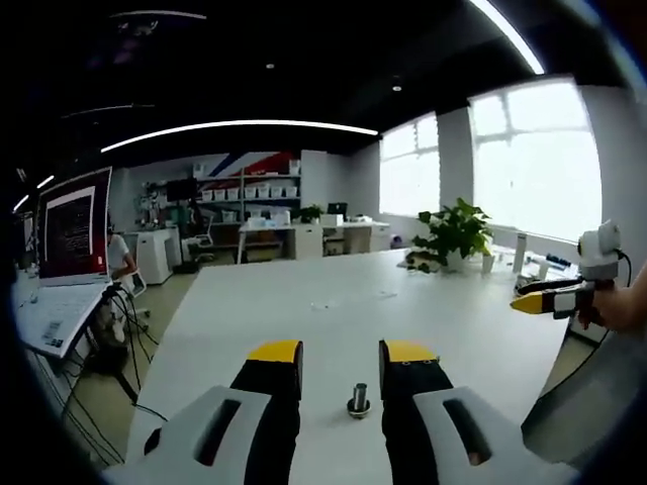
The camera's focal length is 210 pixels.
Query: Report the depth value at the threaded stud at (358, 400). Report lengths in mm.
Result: Estimated at 253 millimeters.
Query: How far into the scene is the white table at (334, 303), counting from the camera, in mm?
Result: 673 millimeters.
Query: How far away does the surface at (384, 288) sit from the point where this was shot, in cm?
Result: The camera is 79.8 centimeters from the surface at (384, 288).
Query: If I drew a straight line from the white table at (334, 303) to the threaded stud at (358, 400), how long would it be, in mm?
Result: approx 424 millimeters
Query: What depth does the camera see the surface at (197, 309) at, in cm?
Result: 56.2 centimeters from the camera.
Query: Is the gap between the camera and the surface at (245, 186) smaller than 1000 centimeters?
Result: yes
